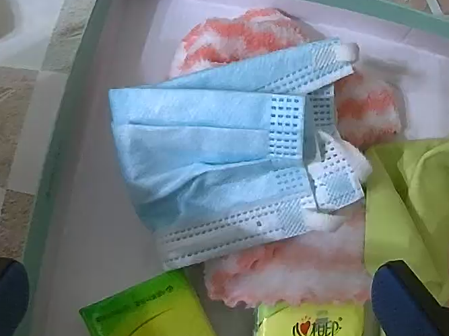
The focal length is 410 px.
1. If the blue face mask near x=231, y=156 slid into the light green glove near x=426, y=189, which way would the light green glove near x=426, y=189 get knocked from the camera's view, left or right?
right
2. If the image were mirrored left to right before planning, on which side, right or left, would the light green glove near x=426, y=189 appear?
left
